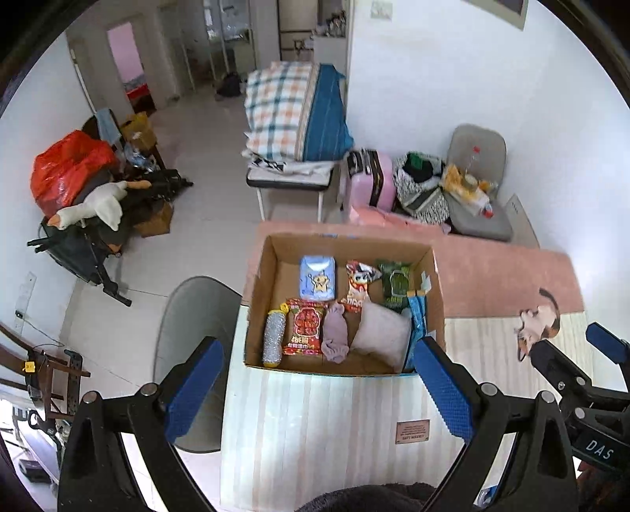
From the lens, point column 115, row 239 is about 46.0in away.
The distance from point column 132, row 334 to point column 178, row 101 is 132.2in.
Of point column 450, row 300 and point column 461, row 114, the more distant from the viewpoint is point column 461, row 114.
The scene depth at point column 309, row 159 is 39.9in.
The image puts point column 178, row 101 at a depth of 99.9in.
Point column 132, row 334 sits 41.9in from the camera.
